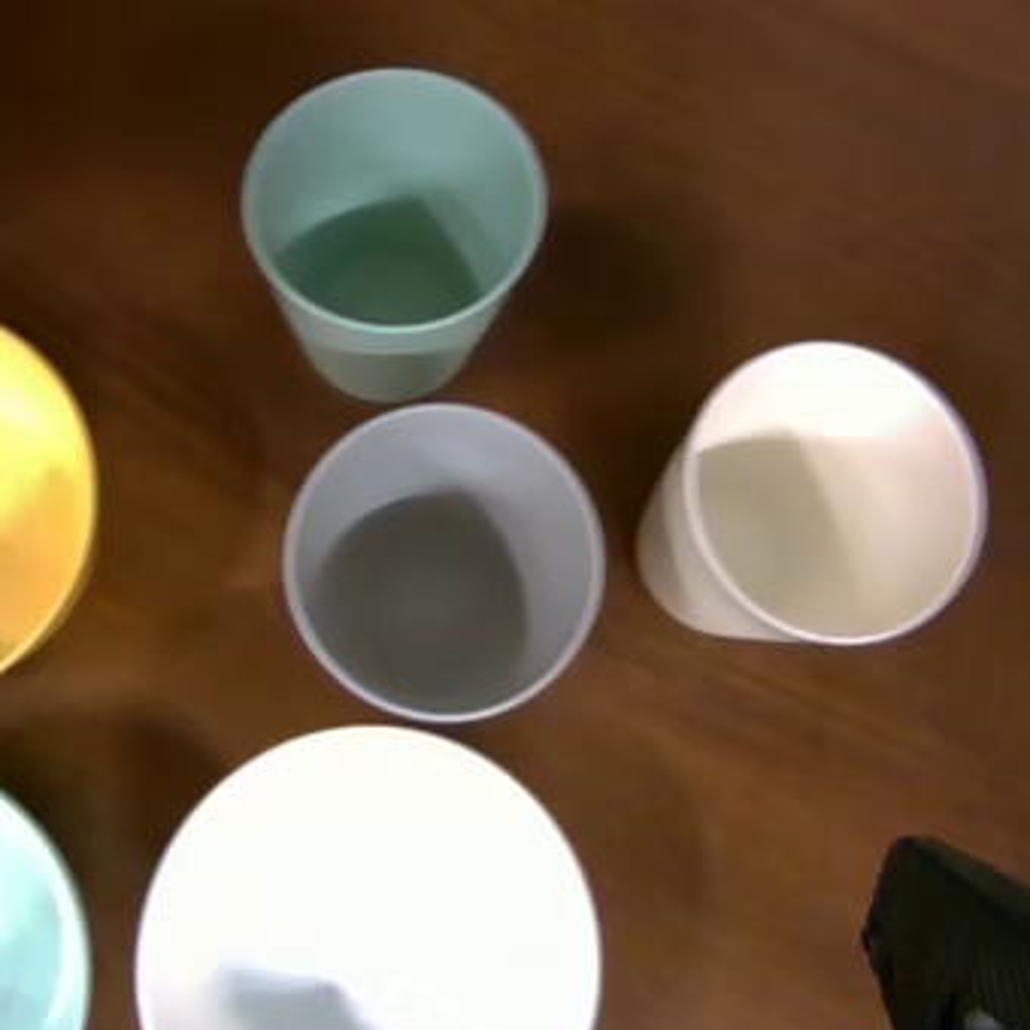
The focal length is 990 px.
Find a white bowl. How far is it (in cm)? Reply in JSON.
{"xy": [368, 943], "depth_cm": 29.4}
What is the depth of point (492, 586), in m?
0.32
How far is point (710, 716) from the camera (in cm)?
31.6
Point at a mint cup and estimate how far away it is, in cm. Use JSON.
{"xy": [395, 177], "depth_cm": 29.9}
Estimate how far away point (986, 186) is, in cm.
35.9
